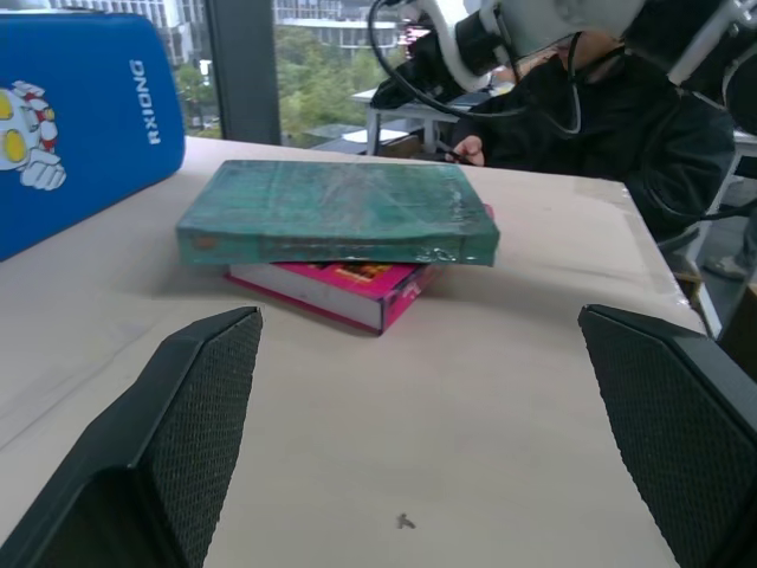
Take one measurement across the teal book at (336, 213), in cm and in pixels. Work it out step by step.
Actual size ≈ 22.5 cm
Edges: (186, 213), (486, 213)
Size in the image = 486 − 186 = 300 px
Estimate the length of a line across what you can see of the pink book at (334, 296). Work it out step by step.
Actual size ≈ 4.0 cm
Edges: (334, 318), (335, 263)
Size in the image = √((335 − 334)² + (318 − 263)²) = 55 px
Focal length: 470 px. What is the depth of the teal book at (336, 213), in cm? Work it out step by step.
Depth = focal length × actual size ÷ size in the image = 470 × 22.5 ÷ 300 = 35.2 cm
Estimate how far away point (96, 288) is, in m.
0.357
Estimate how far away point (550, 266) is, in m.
0.406
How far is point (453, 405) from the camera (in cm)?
25.8
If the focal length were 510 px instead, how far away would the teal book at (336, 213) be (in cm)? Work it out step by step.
Depth = focal length × actual size ÷ size in the image = 510 × 22.5 ÷ 300 = 38.2 cm
